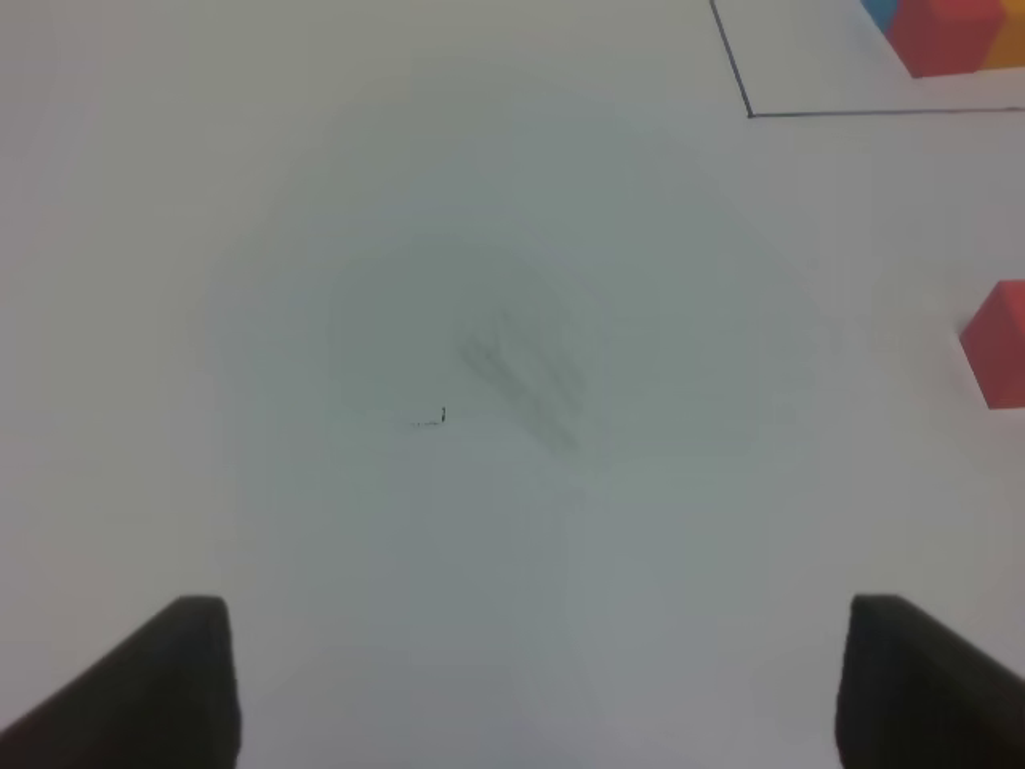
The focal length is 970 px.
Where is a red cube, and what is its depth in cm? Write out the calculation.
Position in the image: (995, 335)
Endpoints: (992, 289), (992, 407)
Span in the image = 407 - 289 = 118 px
True span ≈ 5.1 cm
Distance from the camera = focal length * true span / span in the image = 970 * 5.1 / 118 = 41.9 cm
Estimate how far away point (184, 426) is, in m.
0.393
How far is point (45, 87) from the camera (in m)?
0.505
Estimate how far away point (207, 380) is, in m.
0.406
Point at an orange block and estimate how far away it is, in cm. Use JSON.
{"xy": [1009, 47], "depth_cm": 53.2}
